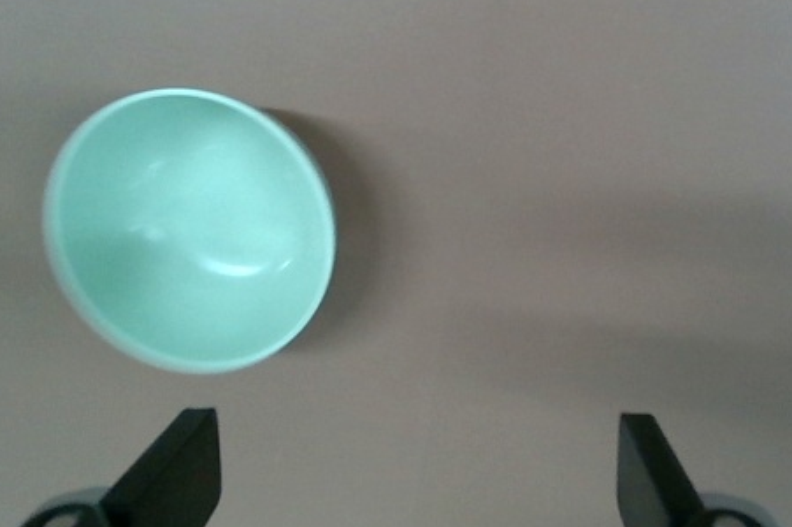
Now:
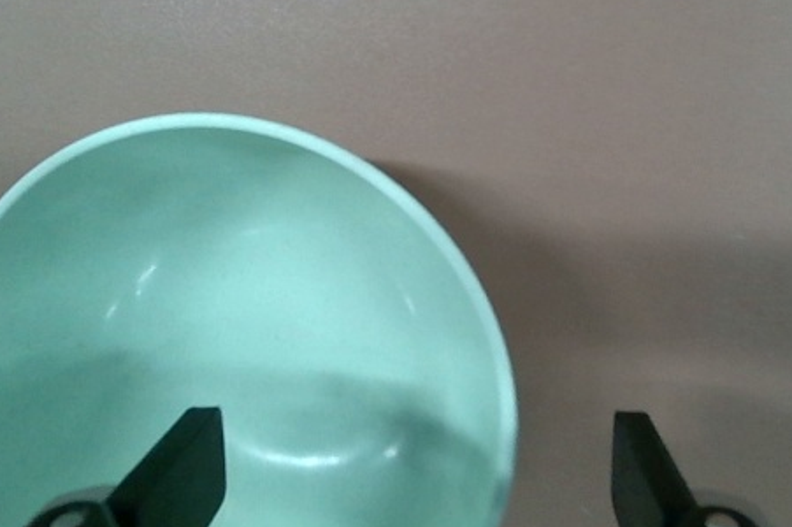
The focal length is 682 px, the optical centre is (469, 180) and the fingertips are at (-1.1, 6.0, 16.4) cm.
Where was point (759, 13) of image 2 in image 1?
[495, 39]
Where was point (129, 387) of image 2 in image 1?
[142, 229]
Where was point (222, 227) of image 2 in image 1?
[194, 144]
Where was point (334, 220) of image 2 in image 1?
[256, 144]
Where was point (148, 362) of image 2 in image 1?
[153, 216]
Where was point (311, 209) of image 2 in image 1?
[244, 136]
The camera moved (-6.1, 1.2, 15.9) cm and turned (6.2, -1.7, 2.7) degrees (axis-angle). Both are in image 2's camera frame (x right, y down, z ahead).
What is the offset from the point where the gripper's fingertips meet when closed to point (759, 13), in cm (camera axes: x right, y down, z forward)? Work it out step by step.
Match in image 1: (495, 39)
Lens distortion: small
With the camera's turn undone = (495, 39) rotated by (-6.2, 1.7, -2.7) degrees = (510, 113)
Disparity in x = 510 - 759 = -249 px
Pixels from centre = 510 - 469 = 41 px
Depth = (focal length × move right - pixels from centre × move ahead) / disparity = (682 × (-6.1) - 41 × 15.9) / (-249) = (-4160.2 - 651.9) / (-249) = -4812.1 / (-249) = 19.3 cm
Right of the camera = (x - centre x) × depth / focal length = (759 - 469) × 19.3 / 682 = 8.2 cm
Down from the camera = (y - centre y) × depth / focal length = (13 - 180) × 19.3 / 682 = -4.7 cm
Offset = (right, down, depth) - fingertips = (8.2, -4.7, 19.3) - (-1.1, 6.0, 16.4) = (9.3, -10.7, 2.9) cm
Would closing now pinch that exact spot? no
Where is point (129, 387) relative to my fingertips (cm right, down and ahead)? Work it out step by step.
Match in image 1: (142, 229)
Lens distortion: small
With the camera's turn undone = (142, 229) rotated by (-6.2, 1.7, -2.7) degrees = (166, 318)
Disparity in y = 318 - 387 = -69 px
Pixels from centre = 318 - 180 = 138 px
Depth = (focal length × move down - pixels from centre × move ahead) / disparity = (682 × 1.2 - 138 × 15.9) / (-69) = (818.4 - 2194.2) / (-69) = -1375.8 / (-69) = 19.9 cm
Right of the camera ≈ -10.1 cm
Down from the camera ≈ 6.1 cm
Offset = (right, down, depth) - fingertips = (-10.1, 6.1, 19.9) - (-1.1, 6.0, 16.4) = (-9.0, 0.1, 3.5) cm
Would closing now pinch that exact spot? no
